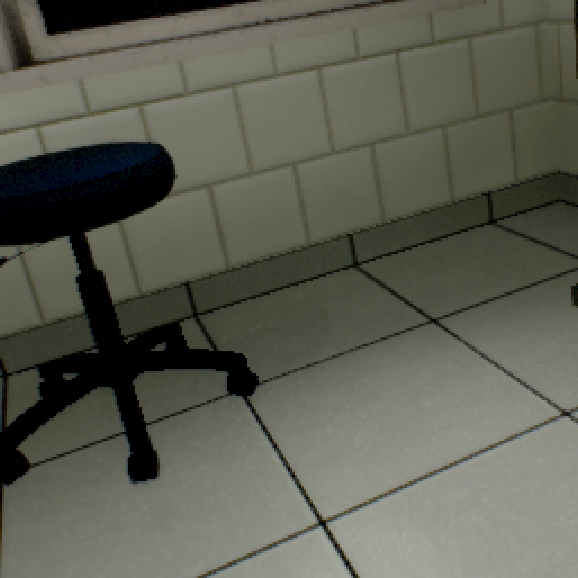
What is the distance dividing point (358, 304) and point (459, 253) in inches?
16.1

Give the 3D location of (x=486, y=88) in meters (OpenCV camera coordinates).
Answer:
(0.63, -0.64, 2.18)

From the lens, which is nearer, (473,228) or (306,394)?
(306,394)

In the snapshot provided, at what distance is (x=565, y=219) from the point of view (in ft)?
7.29

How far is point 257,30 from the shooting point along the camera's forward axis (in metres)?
1.80

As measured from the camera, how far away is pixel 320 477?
4.32ft

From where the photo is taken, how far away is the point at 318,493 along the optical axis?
4.20 ft

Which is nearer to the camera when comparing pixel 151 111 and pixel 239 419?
pixel 239 419

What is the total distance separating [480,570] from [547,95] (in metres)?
1.70

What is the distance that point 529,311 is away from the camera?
1.72 metres

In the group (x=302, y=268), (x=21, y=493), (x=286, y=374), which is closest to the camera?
(x=21, y=493)

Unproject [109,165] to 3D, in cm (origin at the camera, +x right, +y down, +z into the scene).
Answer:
(-32, -23, 133)

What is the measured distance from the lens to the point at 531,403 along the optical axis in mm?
1378

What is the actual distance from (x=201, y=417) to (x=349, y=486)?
17.1 inches

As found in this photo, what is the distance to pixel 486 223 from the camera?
7.58ft

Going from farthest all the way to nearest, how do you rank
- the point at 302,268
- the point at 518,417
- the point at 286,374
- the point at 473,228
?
the point at 473,228, the point at 302,268, the point at 286,374, the point at 518,417

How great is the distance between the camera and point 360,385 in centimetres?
157

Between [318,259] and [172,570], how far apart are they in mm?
1129

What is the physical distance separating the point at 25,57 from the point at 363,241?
3.42 feet

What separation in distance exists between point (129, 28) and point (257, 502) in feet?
4.18

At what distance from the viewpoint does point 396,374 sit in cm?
158
